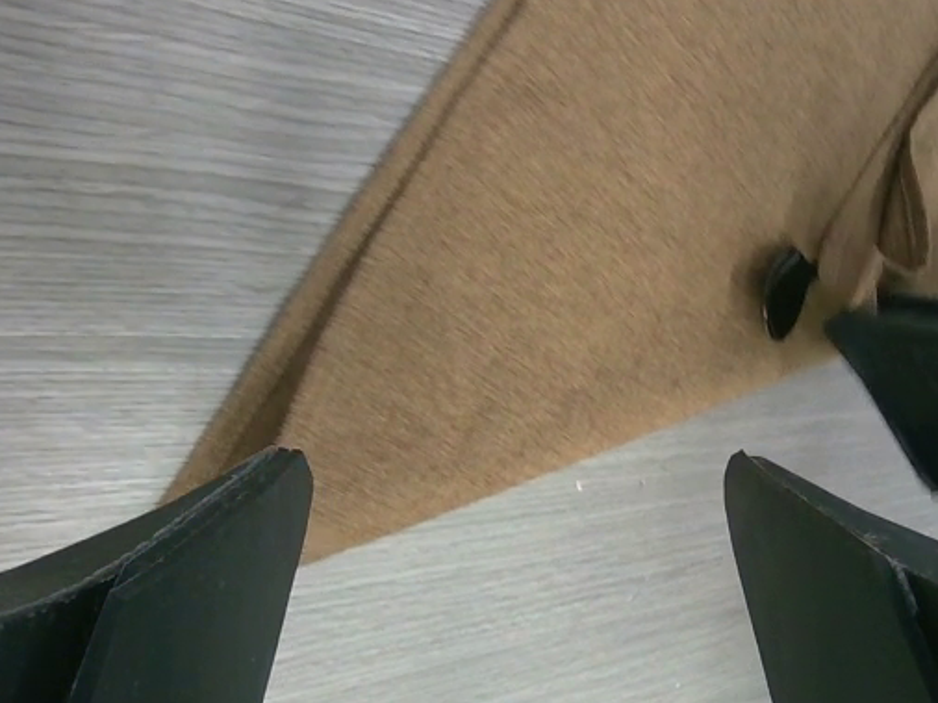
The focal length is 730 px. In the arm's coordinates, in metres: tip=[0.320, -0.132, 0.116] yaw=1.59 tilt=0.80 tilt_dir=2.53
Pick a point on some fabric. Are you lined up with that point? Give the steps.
Fabric: at (671, 106)
Where the gripper would land if lowered straight down: (353, 369)
Offset right in the image ~ 0.126 m
Offset up in the image ~ 0.086 m
Image right, in the arm's axes = (cos(yaw), sin(yaw)) = (cos(1.59), sin(1.59)) = (-0.019, 1.000)
Image up, in the arm's axes = (-sin(yaw), cos(yaw)) = (-1.000, -0.019)
Move = offset right * image right + offset up * image up = 0.126 * (-0.019, 1.000) + 0.086 * (-1.000, -0.019) = (-0.088, 0.124) m
Target = tip + move = (0.320, -0.132) + (-0.088, 0.124) = (0.232, -0.008) m
Length of the move = sqrt((-0.088)**2 + 0.124**2) = 0.152 m
Lined up (within 0.02 m)? 0.152 >= 0.02, so no
